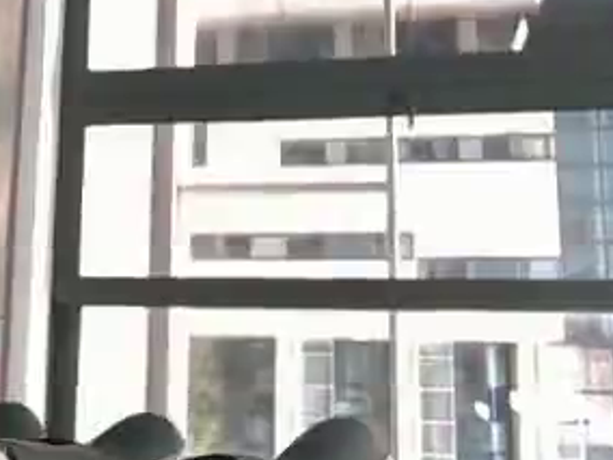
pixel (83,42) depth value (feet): 10.2
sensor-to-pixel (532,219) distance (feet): 9.4
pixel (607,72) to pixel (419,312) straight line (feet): 2.9
